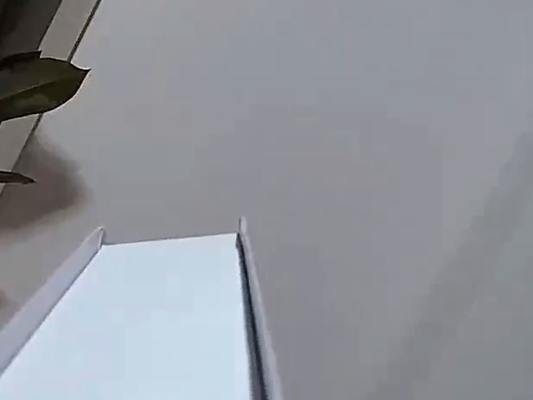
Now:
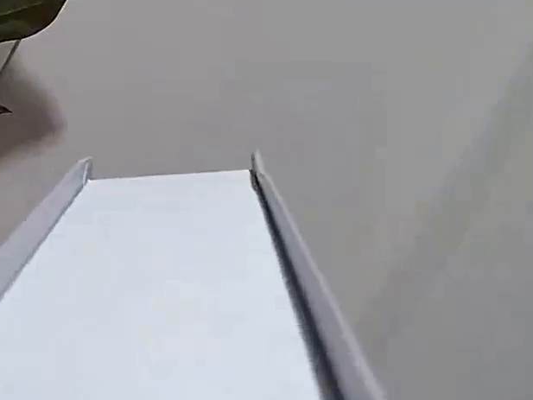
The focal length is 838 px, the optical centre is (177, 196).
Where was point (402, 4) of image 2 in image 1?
[411, 66]
